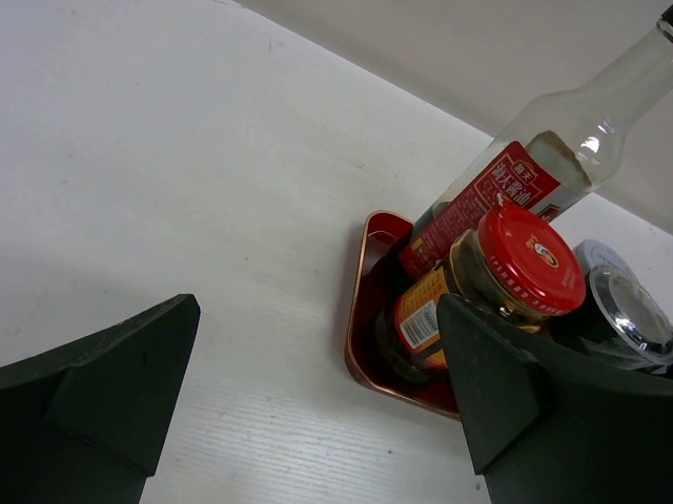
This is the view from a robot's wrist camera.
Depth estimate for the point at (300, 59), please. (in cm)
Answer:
Around 49.3 cm.
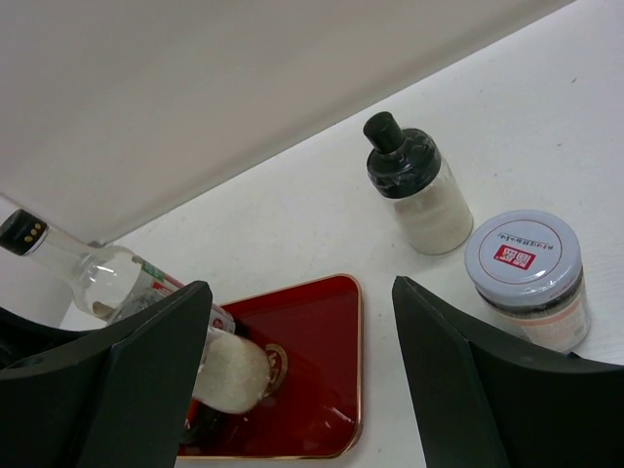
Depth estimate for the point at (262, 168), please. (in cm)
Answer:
Around 64.5 cm.
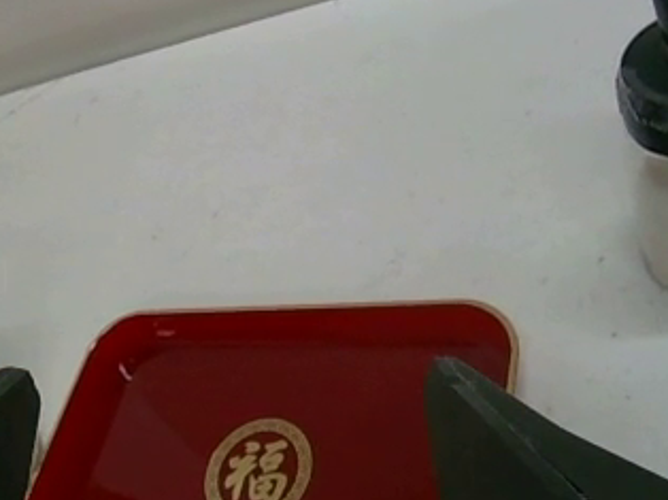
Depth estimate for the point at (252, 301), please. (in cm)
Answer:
Around 46.2 cm.
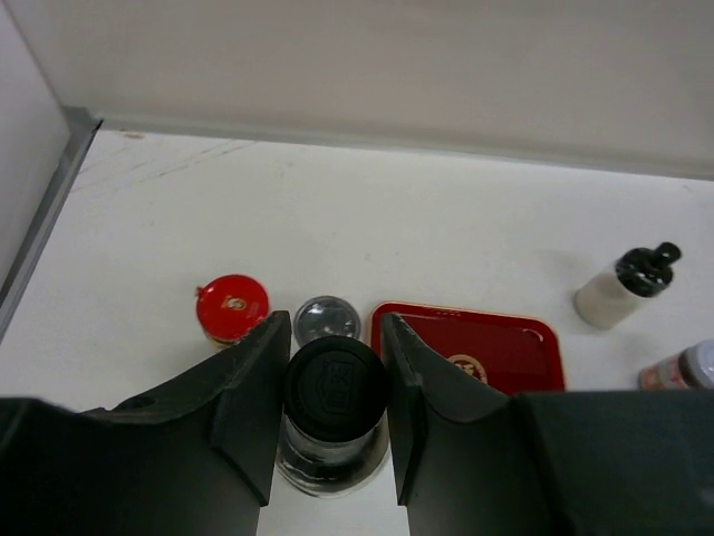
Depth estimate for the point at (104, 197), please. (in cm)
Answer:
Around 60.6 cm.
